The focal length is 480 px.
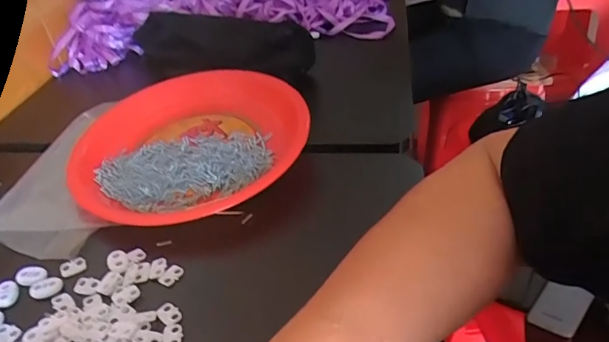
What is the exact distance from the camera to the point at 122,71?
2.229ft

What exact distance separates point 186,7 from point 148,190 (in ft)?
1.131

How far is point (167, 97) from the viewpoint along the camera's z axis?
0.520 metres

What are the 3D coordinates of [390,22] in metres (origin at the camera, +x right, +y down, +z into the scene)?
(0.119, -0.206, 0.667)

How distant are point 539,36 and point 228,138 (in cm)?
99.6

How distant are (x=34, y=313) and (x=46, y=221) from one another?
9.7cm

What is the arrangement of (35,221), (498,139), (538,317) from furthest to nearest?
1. (538,317)
2. (35,221)
3. (498,139)

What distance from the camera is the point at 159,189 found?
43.2 cm

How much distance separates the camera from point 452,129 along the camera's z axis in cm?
126.7

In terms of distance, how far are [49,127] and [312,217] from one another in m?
0.436

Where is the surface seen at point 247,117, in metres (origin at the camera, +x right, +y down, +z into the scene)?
(-0.059, -0.055, 0.499)

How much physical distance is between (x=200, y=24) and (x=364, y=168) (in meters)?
0.315

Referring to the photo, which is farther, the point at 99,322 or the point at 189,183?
the point at 189,183

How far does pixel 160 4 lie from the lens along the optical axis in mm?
665

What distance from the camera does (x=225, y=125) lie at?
19.63 inches

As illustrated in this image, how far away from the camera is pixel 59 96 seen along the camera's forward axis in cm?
67.8

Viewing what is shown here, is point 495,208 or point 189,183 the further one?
point 189,183

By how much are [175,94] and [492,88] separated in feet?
2.859

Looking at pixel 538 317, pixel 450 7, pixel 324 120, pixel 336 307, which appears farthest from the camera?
pixel 450 7

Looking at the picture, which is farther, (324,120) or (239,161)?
(324,120)

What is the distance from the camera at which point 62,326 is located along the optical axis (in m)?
0.326

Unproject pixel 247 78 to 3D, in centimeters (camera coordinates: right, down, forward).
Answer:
(-6.1, -9.9, 51.4)

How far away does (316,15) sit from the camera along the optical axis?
69.2cm
